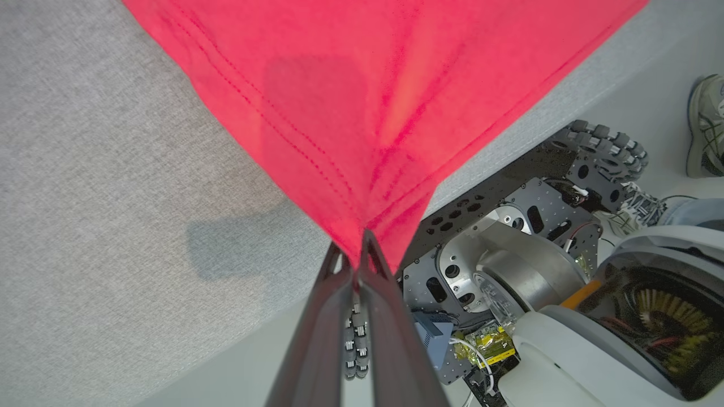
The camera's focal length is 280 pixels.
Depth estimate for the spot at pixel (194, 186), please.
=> 16.3 cm
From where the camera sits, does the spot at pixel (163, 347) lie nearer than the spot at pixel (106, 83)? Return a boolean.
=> False
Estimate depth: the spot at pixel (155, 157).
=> 15.3 cm
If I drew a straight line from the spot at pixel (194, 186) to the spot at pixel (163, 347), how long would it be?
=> 12.6 cm
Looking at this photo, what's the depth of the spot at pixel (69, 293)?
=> 16.4 cm
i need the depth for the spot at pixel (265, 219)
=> 18.1 cm
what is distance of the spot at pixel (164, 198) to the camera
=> 16.1 cm
